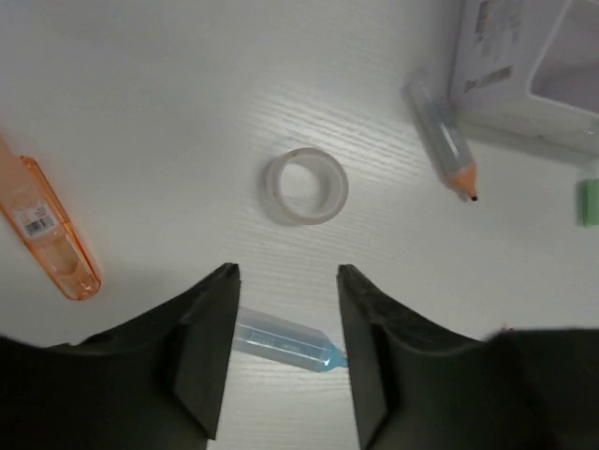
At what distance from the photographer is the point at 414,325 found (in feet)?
0.271

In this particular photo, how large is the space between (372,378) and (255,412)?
8.09 inches

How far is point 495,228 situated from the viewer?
301 mm

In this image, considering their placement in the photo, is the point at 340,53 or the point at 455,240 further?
the point at 455,240

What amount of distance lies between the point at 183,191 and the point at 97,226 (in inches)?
2.08

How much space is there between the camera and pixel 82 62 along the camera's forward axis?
0.662ft

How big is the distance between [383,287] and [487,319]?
107mm

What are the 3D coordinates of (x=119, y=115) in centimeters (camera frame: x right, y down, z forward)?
(-10.6, -6.6, 21.0)

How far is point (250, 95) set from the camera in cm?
23.1

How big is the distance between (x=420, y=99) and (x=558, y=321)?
0.244m

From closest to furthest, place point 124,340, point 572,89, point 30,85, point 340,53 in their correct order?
1. point 124,340
2. point 30,85
3. point 340,53
4. point 572,89

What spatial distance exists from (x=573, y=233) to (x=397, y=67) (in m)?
0.225

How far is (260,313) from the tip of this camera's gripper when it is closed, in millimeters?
108

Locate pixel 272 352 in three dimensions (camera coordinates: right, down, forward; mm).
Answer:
(-20, 82, 247)

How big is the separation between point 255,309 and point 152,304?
0.065 meters

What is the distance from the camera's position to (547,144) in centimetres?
30.9

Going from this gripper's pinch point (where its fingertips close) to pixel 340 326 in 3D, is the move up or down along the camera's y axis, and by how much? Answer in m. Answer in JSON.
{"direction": "down", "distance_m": 0.054}

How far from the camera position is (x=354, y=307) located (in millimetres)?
104

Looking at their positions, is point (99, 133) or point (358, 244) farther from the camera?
point (358, 244)

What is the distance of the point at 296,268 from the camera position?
9.93 inches

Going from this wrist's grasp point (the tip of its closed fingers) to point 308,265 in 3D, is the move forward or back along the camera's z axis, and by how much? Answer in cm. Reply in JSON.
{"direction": "forward", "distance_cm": 10.5}

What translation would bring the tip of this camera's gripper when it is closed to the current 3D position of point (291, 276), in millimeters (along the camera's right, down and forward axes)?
(-1, 15, 102)

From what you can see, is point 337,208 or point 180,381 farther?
point 337,208

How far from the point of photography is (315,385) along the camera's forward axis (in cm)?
26.6

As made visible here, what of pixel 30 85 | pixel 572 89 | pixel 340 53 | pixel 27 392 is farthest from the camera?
pixel 572 89

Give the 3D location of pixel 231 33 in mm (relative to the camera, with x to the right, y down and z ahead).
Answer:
(-43, -121, 224)

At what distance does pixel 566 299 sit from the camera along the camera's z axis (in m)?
0.335
